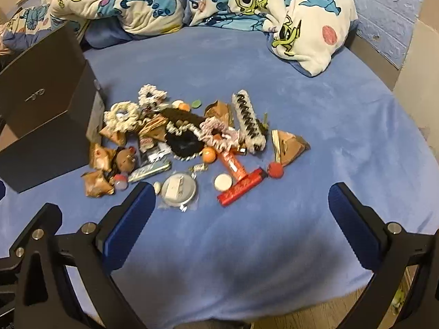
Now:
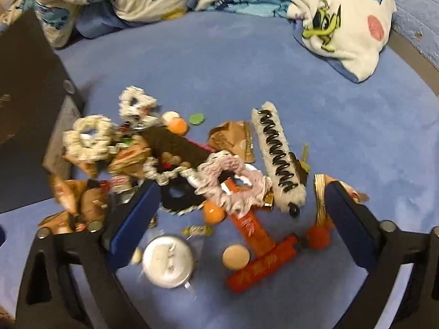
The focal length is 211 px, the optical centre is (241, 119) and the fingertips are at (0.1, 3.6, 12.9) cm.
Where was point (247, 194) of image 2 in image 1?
[228, 140]
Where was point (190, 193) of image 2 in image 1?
[193, 146]
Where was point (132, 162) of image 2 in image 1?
[157, 126]
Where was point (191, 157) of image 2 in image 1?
[195, 122]
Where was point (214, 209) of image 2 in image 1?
[209, 152]
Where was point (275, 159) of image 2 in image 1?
[246, 122]
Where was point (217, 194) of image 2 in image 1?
[211, 139]
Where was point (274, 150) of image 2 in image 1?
[245, 117]
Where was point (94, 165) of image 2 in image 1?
[123, 136]
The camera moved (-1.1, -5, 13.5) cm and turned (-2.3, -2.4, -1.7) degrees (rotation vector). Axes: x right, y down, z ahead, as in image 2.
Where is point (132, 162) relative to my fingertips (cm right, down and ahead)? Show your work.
Same point in image 1: (157, 126)
Lens distortion: too large to triangulate
Estimated depth: about 18.8 cm
Right of the camera: about -10.8 cm
Down from the camera: about 4.3 cm
Offset = (right, down, depth) - fingertips = (-10.8, 4.3, 18.8) - (0.1, 3.6, 12.9) = (-10.9, 0.7, 5.9) cm
Between the fingers? no
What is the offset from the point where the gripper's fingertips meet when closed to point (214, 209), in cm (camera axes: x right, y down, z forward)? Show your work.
Same point in image 1: (209, 152)
Lens distortion: too large to triangulate
Estimated depth: about 18.3 cm
Right of the camera: about -2.5 cm
Down from the camera: about 8.4 cm
Offset = (right, down, depth) - fingertips = (-2.5, 8.4, 18.3) - (0.1, 3.6, 12.9) = (-2.6, 4.8, 5.4) cm
Between the fingers? no
